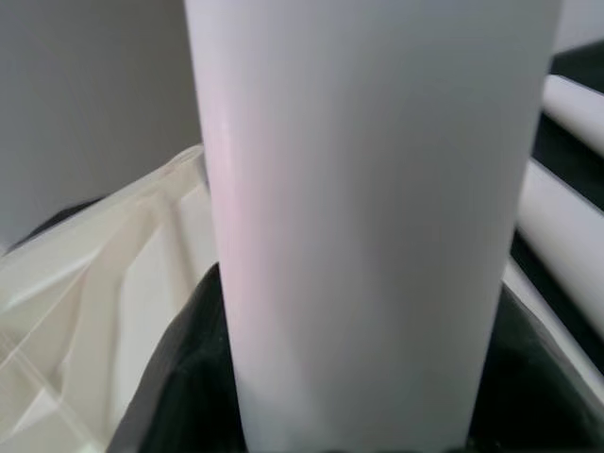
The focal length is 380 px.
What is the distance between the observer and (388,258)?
0.053 m

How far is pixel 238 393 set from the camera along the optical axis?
6.0cm

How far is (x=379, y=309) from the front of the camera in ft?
0.180

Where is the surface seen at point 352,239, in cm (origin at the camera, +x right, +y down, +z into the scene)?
(0.6, 0.2, 5.1)

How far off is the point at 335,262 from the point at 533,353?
36 millimetres

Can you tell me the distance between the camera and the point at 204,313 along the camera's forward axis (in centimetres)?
6.5

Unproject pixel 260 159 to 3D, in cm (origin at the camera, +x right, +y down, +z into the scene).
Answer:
(-0.6, -0.8, 5.1)

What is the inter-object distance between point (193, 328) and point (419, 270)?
0.121 feet

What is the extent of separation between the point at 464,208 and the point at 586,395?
3.5 centimetres

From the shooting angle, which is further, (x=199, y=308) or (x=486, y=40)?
(x=199, y=308)

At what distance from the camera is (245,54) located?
0.154ft

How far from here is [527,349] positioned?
2.37 inches

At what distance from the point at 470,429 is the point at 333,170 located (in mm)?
49

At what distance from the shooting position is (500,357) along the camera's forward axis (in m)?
0.061

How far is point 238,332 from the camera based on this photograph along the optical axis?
5.7 centimetres

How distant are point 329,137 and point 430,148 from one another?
1.3 centimetres

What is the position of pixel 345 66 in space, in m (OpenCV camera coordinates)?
(0.005, -0.018, 0.044)

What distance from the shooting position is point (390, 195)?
0.049 m

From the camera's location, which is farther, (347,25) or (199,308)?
(199,308)
